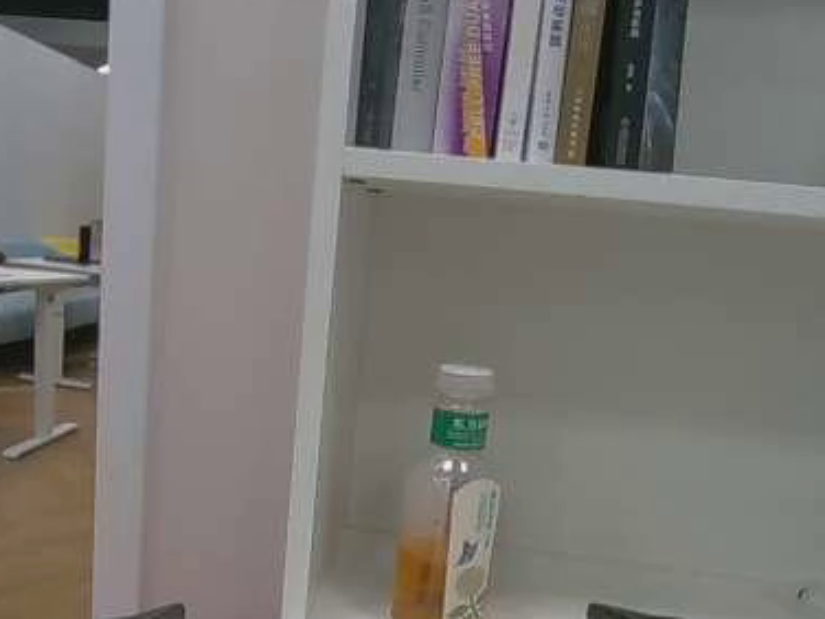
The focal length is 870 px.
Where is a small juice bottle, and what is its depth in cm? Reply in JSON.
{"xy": [450, 497], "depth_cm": 61.2}
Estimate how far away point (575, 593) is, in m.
0.757
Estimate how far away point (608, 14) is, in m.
0.575
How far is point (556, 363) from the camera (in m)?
0.810
